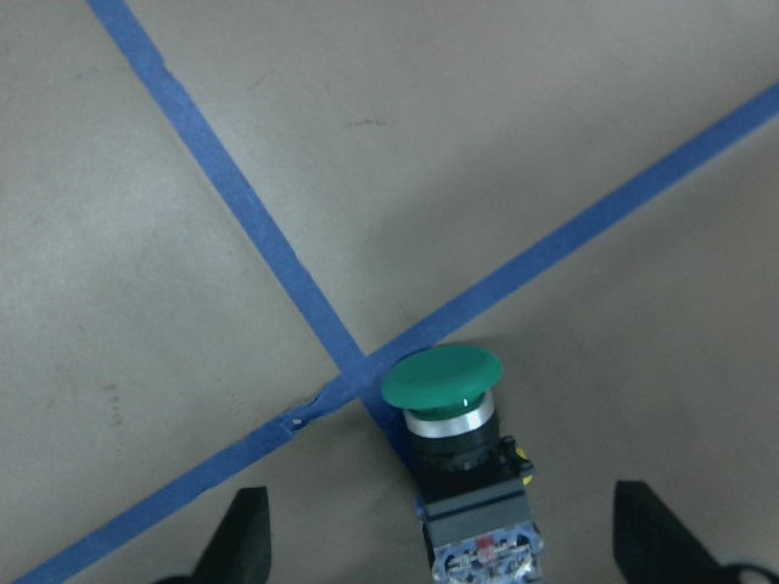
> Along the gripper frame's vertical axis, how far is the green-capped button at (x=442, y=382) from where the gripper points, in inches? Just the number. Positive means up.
1.1
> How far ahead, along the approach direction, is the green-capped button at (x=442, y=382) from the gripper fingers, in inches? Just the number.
0.6
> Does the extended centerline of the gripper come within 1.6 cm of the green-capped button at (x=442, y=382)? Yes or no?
No
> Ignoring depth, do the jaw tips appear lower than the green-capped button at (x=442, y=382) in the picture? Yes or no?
Yes
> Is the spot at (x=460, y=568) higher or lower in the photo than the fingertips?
Lower
